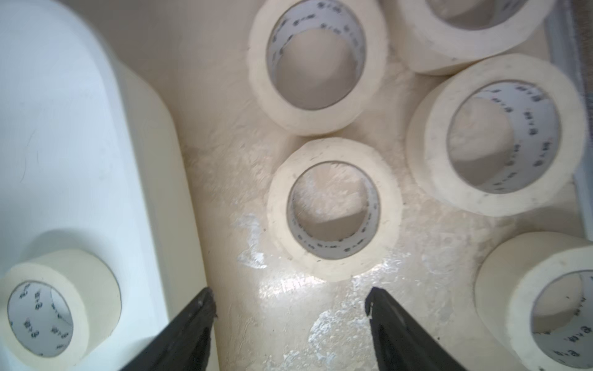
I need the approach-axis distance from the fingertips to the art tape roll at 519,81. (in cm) ~11.2cm
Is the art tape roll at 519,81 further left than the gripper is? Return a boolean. false
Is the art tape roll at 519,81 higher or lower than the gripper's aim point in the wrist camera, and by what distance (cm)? 8.2cm up
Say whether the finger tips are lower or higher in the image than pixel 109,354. higher
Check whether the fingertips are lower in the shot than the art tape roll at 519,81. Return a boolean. true
